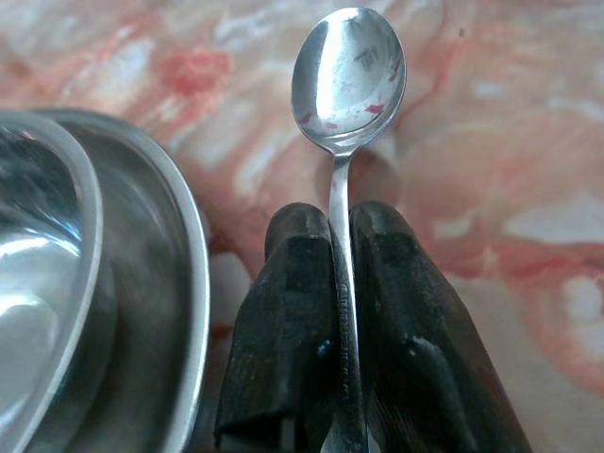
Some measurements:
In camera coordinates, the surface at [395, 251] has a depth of 7.0 cm.
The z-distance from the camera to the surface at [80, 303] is 7.8 cm.
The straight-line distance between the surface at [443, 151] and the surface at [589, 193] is 4.7 cm.
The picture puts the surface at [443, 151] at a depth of 14.2 cm.
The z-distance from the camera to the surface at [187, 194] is 12.5 cm.
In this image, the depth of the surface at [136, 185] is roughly 13.2 cm.
